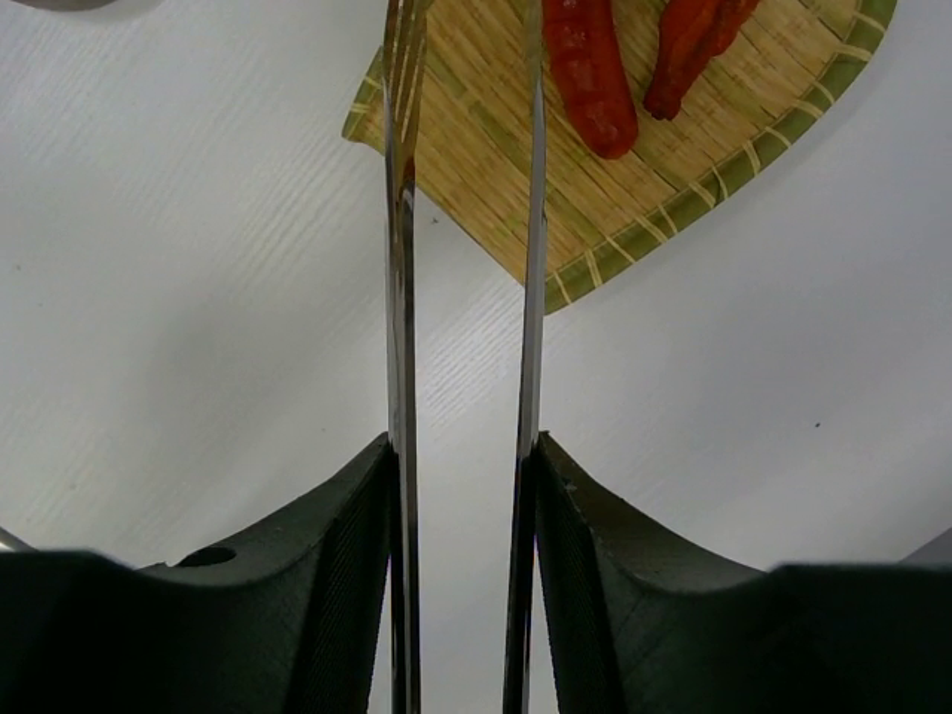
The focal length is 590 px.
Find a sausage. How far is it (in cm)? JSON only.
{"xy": [586, 67], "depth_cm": 23.9}
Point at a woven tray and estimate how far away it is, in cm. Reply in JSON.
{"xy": [801, 51], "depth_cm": 24.9}
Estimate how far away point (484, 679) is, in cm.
40.8
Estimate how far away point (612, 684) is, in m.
0.064
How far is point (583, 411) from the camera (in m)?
0.333
